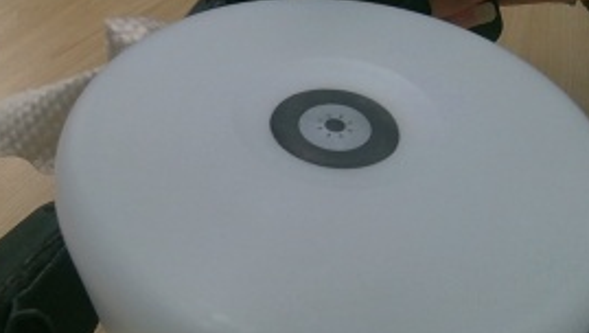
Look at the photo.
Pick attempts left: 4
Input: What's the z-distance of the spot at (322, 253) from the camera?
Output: 4.9 cm
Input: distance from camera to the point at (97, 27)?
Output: 32.0 cm
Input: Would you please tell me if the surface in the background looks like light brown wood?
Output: Yes, the surface in the background looks like light brown wood.
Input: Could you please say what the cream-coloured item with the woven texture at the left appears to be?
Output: It appears to be a piece of woven cloth.
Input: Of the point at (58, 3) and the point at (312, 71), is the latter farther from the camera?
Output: no
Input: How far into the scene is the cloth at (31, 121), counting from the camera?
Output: 12.7 cm
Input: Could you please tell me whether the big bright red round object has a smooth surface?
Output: It's smooth, but white, not red.
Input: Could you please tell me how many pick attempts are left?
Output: There are 4 pick attempts left.
